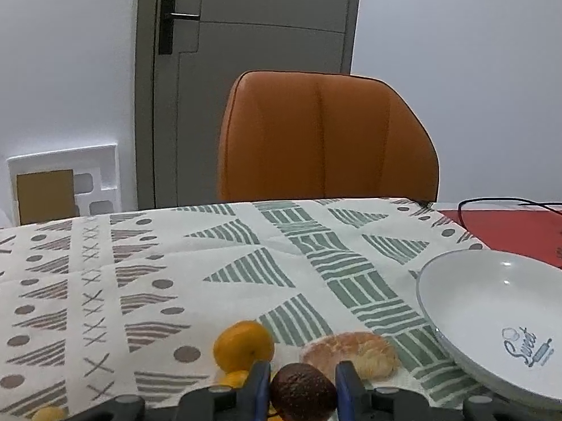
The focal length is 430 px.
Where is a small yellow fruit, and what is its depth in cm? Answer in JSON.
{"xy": [244, 343], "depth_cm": 25.4}
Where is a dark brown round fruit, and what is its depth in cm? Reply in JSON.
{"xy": [304, 397], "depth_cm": 12.4}
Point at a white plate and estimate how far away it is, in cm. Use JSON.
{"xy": [516, 321], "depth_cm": 34.4}
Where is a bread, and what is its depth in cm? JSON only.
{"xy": [370, 354], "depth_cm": 28.2}
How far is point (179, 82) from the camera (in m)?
1.45
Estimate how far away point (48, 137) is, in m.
1.35
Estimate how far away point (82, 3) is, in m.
1.15
